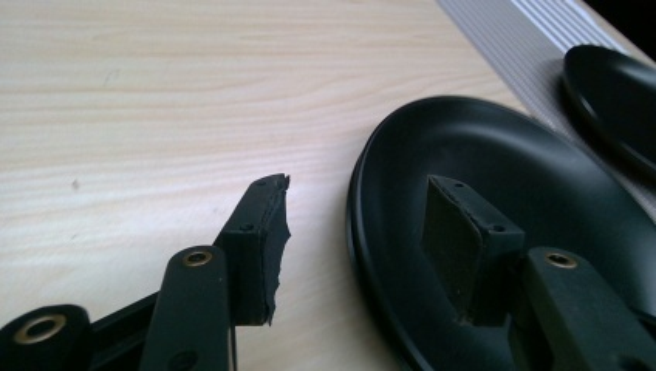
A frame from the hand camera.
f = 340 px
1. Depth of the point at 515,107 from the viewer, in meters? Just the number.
0.325
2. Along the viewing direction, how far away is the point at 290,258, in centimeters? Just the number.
18.2
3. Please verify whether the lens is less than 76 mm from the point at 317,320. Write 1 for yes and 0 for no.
0
